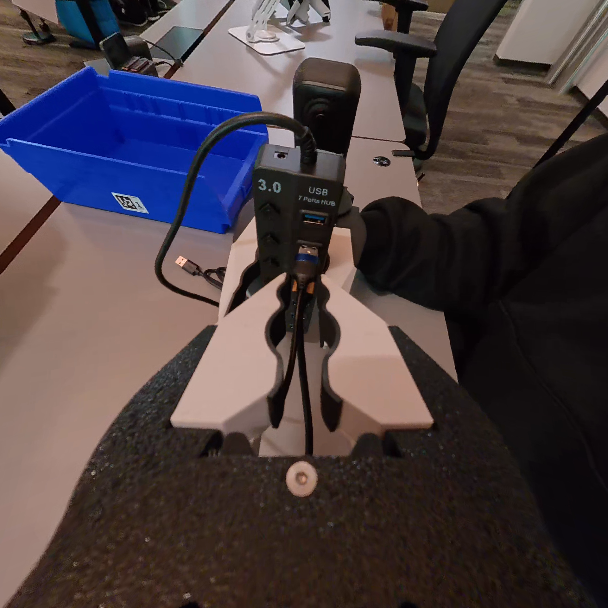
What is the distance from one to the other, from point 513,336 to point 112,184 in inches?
20.12

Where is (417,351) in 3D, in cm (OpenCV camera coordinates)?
(3.8, 1.6, 8.5)

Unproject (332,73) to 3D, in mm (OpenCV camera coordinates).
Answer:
(19, -149, 165)

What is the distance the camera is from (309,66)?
0.166 m

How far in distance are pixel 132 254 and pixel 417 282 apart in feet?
1.276

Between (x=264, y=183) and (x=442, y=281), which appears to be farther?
(x=442, y=281)

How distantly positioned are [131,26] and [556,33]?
4288 millimetres

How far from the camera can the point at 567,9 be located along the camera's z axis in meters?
2.417

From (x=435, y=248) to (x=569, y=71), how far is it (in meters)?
4.024

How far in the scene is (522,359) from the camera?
24.9cm

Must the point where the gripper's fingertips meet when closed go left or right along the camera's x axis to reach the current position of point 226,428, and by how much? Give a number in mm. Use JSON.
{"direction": "left", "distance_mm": 19}

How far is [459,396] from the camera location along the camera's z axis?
7.1 centimetres

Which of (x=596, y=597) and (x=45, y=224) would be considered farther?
(x=45, y=224)

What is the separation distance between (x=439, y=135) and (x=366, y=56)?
0.399 m

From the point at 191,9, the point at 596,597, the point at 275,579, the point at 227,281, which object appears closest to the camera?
the point at 275,579

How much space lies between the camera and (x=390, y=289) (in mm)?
347

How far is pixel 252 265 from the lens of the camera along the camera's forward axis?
17.8cm

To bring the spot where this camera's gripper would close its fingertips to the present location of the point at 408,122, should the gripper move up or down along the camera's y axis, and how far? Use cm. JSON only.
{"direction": "up", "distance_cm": 69.7}

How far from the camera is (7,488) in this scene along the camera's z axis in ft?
0.736

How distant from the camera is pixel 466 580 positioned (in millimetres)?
39

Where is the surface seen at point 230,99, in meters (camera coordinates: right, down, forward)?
(-0.117, -0.323, 0.404)

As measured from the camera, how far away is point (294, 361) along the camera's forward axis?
0.155m

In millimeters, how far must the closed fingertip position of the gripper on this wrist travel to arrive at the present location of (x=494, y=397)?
252

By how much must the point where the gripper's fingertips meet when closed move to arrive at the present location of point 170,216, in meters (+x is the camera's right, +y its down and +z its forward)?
(-0.196, -0.114, 0.221)

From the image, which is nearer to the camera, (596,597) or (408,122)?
(596,597)

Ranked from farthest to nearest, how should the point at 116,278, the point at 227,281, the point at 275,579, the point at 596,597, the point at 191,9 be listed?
the point at 191,9 > the point at 116,278 > the point at 596,597 > the point at 227,281 > the point at 275,579

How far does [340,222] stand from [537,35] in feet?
14.085
